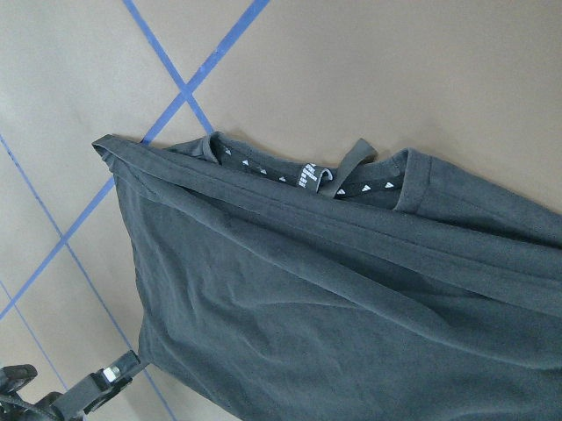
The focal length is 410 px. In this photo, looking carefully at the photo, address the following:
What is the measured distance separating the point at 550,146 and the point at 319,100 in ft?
0.499

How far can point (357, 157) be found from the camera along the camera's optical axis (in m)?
0.302

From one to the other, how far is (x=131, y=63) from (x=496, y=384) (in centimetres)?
43.5

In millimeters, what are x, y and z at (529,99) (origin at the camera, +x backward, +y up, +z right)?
(-231, 63, 141)

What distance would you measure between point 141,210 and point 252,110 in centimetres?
21.8

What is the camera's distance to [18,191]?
68.1cm

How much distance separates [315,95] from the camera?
304 mm

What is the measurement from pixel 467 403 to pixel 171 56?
1.286 feet

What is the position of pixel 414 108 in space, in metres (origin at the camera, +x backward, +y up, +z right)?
(-0.268, 0.067, 0.087)

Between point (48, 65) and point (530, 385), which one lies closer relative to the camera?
point (530, 385)

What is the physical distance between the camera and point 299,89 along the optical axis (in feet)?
1.021

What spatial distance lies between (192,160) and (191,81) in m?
0.076

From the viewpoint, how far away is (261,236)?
0.364m

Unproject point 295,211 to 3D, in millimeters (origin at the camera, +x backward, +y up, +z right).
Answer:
(-352, -2, 12)

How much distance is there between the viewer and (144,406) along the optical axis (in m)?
0.693

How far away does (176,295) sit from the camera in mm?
507

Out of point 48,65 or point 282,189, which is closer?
point 282,189

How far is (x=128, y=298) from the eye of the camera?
591mm

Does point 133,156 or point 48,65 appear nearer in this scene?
point 133,156

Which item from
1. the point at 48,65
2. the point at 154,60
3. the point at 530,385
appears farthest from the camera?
the point at 48,65

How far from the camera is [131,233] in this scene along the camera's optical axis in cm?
51.7

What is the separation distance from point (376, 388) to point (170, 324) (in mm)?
283

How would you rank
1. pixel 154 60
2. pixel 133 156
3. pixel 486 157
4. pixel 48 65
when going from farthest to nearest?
pixel 48 65 > pixel 133 156 > pixel 154 60 > pixel 486 157
